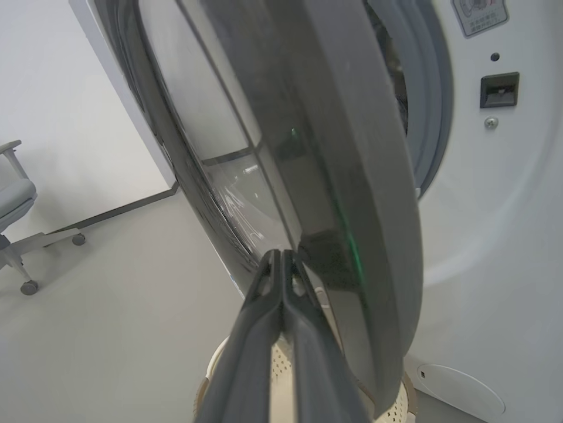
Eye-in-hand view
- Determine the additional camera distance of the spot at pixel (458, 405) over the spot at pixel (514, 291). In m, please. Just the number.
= 0.155
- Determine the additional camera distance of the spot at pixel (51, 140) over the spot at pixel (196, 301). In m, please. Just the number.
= 0.784
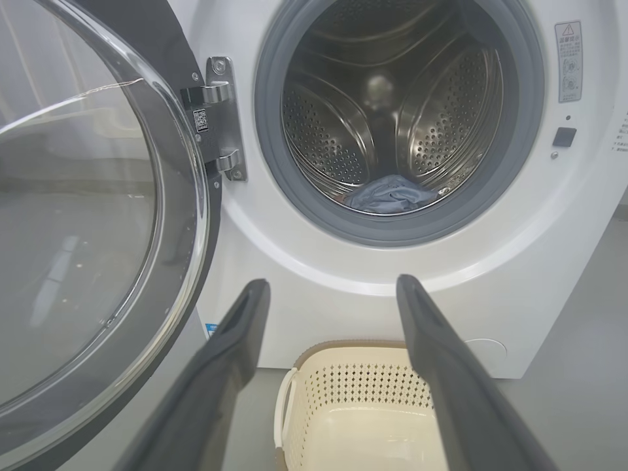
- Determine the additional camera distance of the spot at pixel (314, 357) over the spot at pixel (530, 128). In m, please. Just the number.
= 0.141
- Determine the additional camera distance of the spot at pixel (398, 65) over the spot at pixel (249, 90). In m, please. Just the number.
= 0.262
